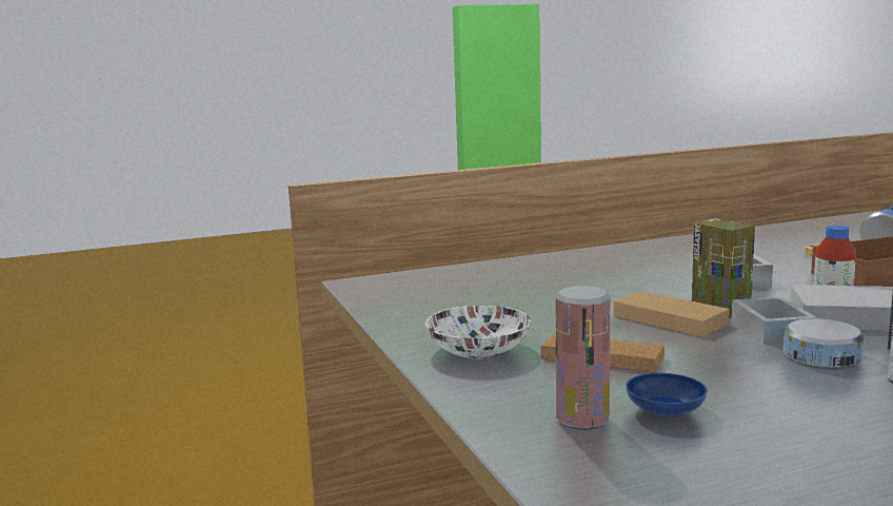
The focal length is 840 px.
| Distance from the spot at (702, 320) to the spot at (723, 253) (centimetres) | 11.8 |
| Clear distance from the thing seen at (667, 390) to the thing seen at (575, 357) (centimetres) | 2.2 |
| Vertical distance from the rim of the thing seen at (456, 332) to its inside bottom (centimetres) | 3.5 |
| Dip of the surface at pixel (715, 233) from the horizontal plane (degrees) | 89 |
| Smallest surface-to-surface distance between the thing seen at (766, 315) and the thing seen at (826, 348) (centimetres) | 1.4 |
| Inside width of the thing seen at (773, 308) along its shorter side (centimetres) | 5.3 |
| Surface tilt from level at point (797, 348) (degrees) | 90 |
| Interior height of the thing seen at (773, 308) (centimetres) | 2.2 |
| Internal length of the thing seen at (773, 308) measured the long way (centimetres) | 7.9 |
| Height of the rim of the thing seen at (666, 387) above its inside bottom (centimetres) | 2.0 |
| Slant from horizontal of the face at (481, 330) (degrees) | 36 |
